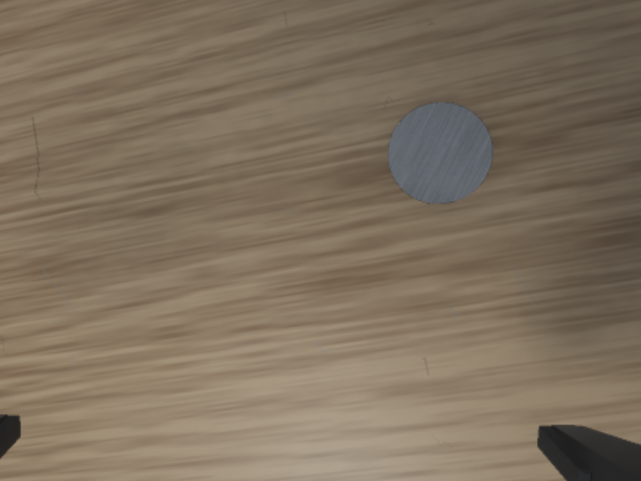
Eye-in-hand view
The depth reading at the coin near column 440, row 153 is 13.8 cm.
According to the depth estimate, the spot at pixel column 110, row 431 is 15.0 cm from the camera.
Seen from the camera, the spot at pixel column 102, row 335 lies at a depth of 15.0 cm.
